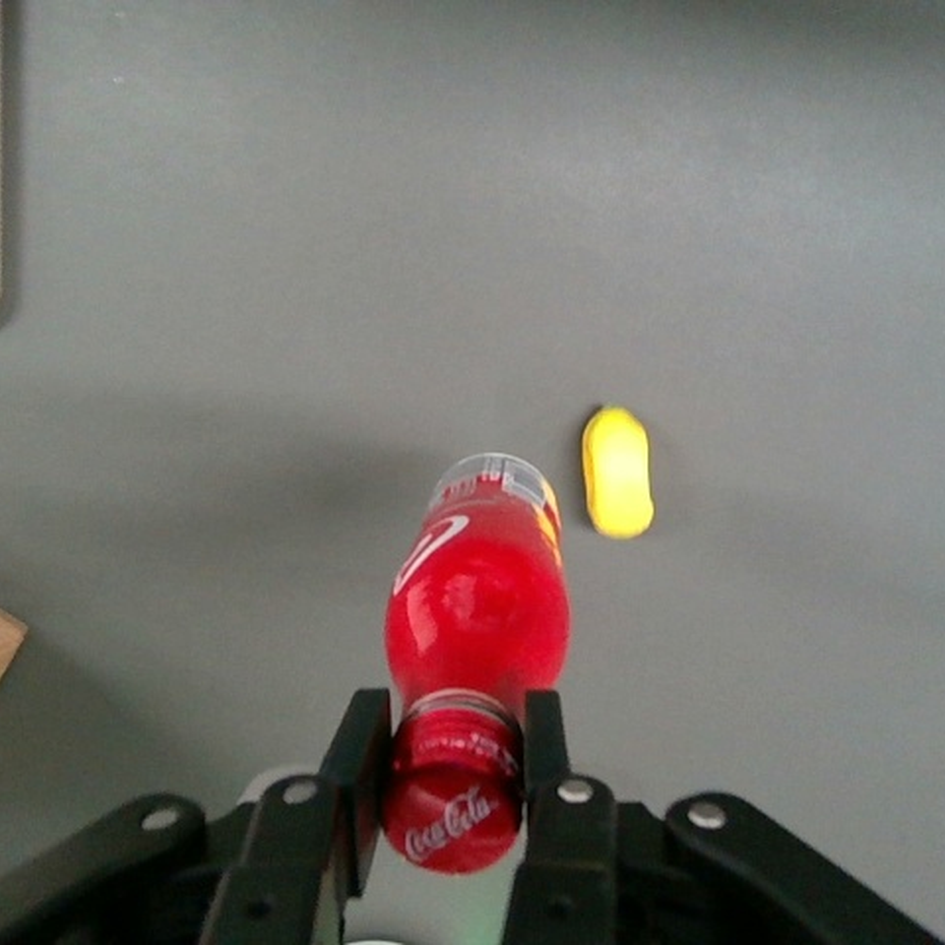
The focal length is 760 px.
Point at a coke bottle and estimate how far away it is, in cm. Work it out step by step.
Location: (475, 613)
Edges: (388, 663), (564, 663)
Size in pixels = 564 − 388 = 176 px
Physical size ≈ 4.4 cm
Distance = focal length × physical size ÷ size in pixels = 760 × 4.4 ÷ 176 = 19.0 cm
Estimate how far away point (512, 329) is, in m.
0.494
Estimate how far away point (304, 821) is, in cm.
10.6
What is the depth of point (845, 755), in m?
0.584
